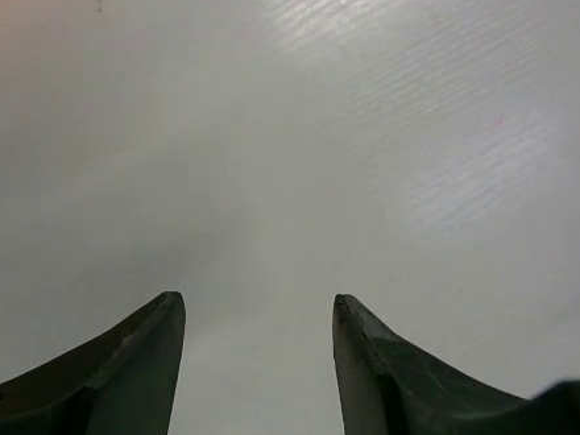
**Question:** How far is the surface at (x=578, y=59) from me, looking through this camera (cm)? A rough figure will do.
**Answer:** It's 25 cm away.

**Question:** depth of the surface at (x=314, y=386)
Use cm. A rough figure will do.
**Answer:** Roughly 29 cm from the viewpoint.

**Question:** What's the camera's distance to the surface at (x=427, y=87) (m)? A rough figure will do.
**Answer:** Roughly 0.25 m.

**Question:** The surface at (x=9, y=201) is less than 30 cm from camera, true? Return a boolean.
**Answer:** True

